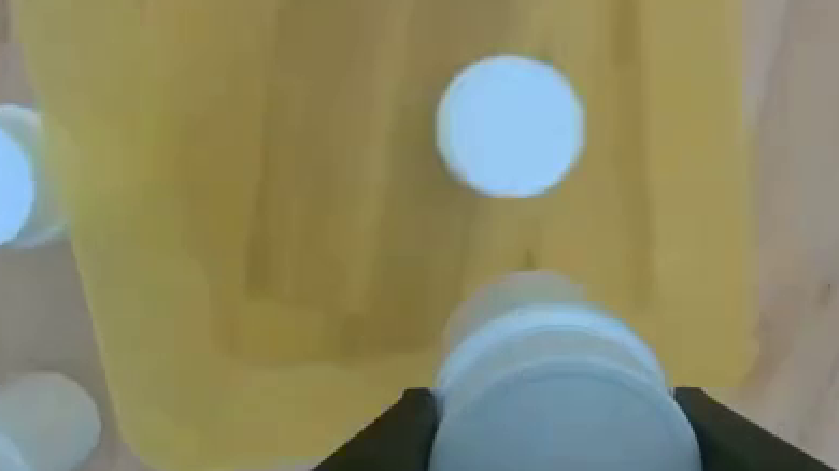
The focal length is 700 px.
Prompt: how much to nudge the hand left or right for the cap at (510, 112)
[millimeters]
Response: left: 5 millimeters

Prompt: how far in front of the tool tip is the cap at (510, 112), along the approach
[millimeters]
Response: 90 millimeters

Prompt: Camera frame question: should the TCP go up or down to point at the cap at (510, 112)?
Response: up

